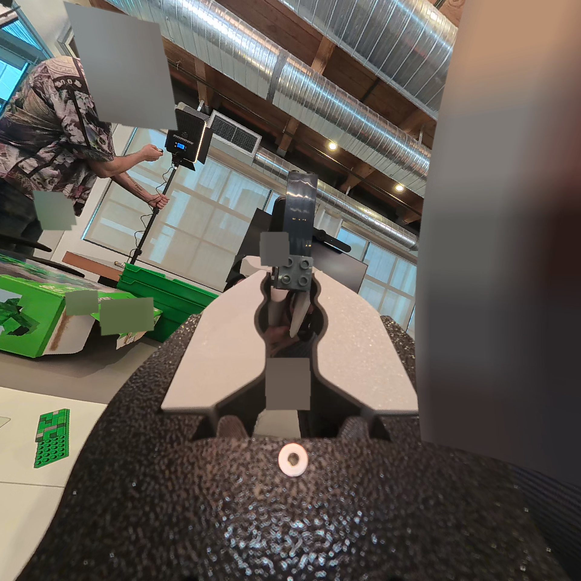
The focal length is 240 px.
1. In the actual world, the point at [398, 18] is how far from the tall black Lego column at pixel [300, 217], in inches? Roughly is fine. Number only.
94
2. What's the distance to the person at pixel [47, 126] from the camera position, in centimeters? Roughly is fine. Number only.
108
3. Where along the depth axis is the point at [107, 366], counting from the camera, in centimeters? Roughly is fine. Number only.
32
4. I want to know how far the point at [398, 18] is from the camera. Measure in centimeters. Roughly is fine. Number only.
159
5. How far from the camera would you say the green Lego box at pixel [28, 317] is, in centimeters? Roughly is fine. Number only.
27
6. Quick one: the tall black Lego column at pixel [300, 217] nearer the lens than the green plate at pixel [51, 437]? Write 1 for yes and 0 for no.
1
